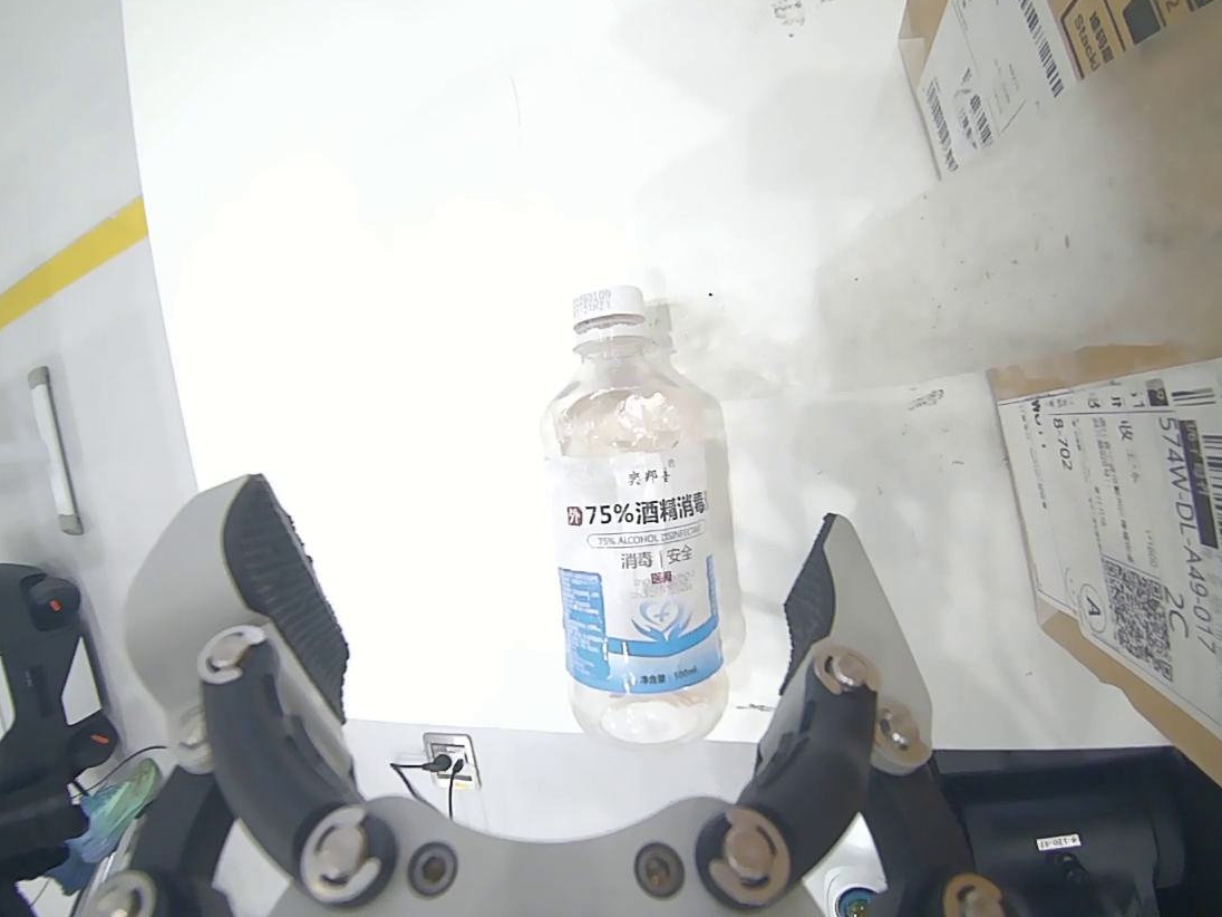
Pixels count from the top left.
longest extent of the bottle near x=633, y=441:
17cm
camera range to the bottle near x=633, y=441:
19cm
